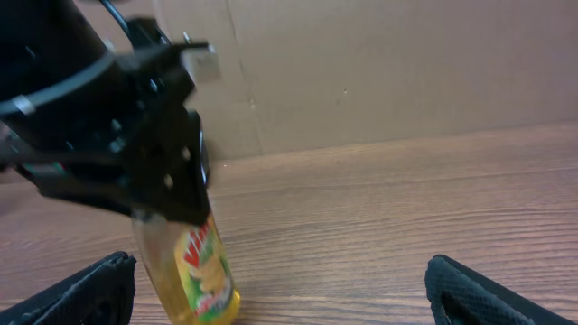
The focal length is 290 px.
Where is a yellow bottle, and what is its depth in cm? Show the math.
Location: (181, 249)
Edge pixels: (151, 278), (224, 253)
Span in the image = √((224 − 151)² + (278 − 253)²) = 77 px
Actual span ≈ 5.3 cm
Depth = focal length × actual span / span in the image = 290 × 5.3 / 77 = 20.0 cm
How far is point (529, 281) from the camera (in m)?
0.274
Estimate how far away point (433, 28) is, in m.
0.501
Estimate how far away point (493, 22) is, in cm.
48.4
